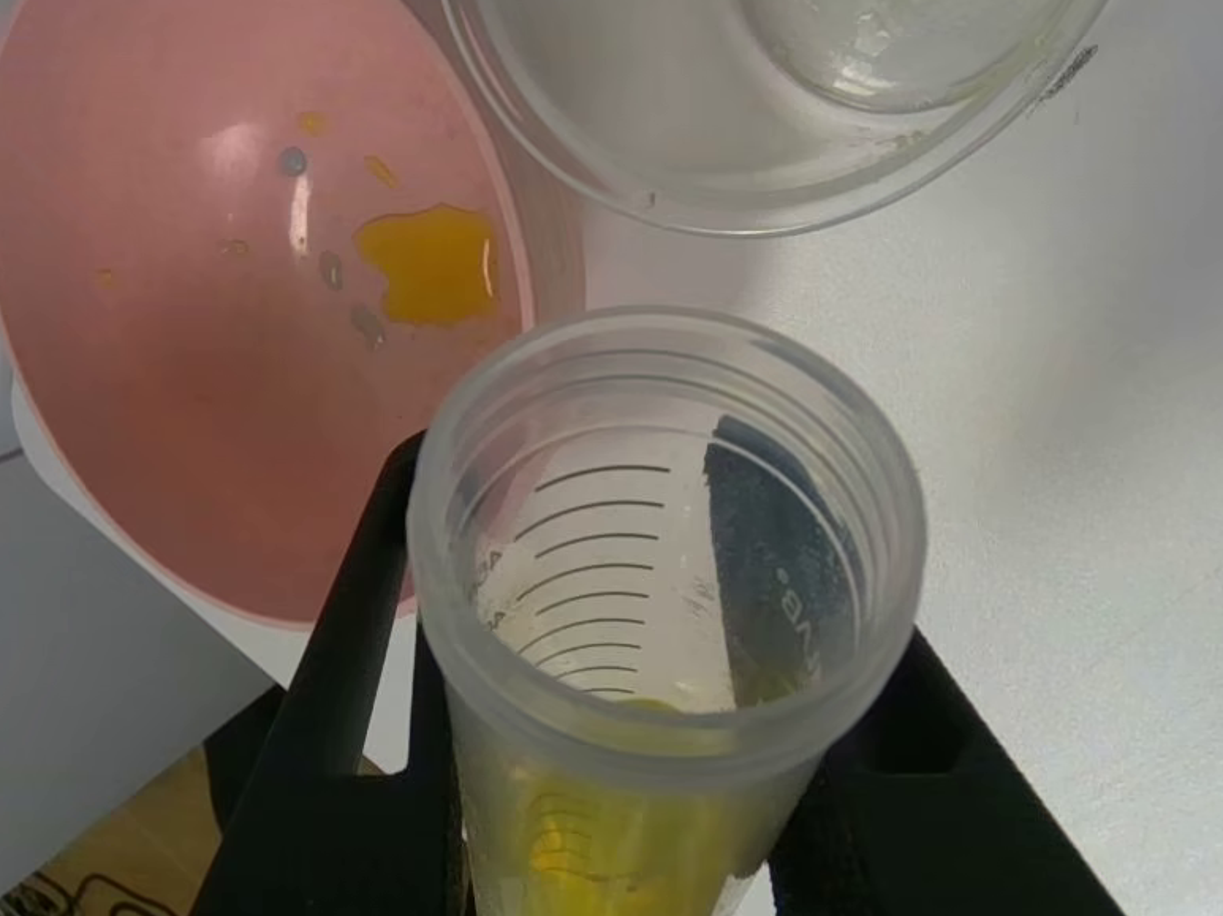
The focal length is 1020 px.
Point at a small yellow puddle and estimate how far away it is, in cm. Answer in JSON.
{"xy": [431, 263], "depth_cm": 26.0}
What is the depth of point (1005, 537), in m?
0.225
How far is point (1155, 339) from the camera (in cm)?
19.7
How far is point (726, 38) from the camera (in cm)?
21.3
